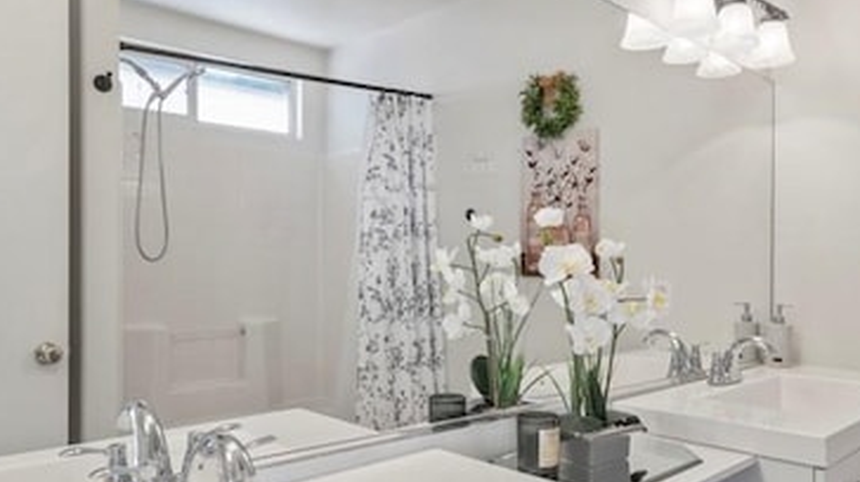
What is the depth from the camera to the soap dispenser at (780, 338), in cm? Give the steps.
Opposite edges: (777, 303), (783, 366)
True size across the view ≈ 19.9 cm
Apparent size = √((783 − 777)² + (366 − 303)²) = 63 px
Focal length ≈ 710 px
Distance from the camera = focal length × true size ÷ apparent size = 710 × 19.9 ÷ 63 = 224.3 cm
